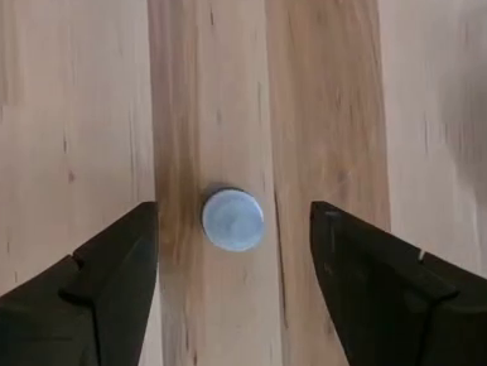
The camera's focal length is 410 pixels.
### Tell me if the upright food coloring bottle seen at (234, 222) would slide into a 2 inches opening without touching the sides. Return a boolean.
True

